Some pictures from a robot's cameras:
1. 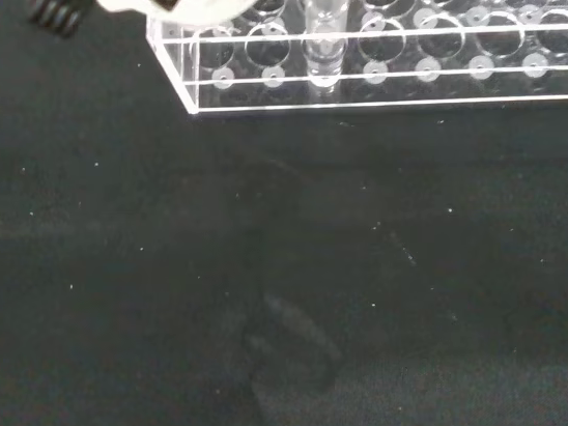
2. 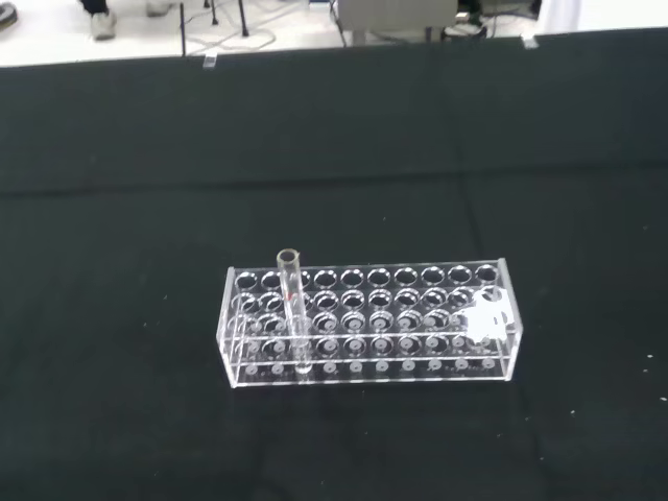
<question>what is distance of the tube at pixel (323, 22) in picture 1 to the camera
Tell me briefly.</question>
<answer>23.7 cm, roughly.</answer>
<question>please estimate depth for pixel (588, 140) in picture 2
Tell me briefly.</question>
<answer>I'd say 81.1 cm.</answer>
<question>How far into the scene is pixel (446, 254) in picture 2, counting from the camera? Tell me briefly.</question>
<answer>Maybe 67.8 cm.</answer>
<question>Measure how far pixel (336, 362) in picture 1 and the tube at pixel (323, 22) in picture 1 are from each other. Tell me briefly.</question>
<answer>~14.0 cm</answer>
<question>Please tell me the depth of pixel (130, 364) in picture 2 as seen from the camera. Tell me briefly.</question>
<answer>I'd estimate 59.7 cm.</answer>
